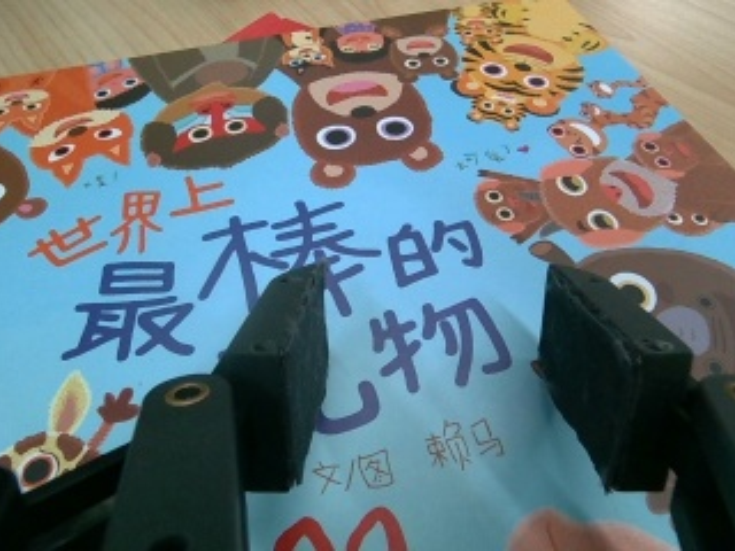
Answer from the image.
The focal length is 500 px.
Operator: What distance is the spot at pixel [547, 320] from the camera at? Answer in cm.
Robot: 9.1 cm.
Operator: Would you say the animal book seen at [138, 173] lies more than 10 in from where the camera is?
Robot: No.
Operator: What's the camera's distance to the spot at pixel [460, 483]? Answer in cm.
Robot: 9.4 cm.
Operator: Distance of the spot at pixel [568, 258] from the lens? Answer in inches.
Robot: 4.8 in.
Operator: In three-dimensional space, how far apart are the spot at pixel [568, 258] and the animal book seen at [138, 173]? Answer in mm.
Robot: 121 mm.
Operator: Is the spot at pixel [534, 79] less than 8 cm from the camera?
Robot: No.
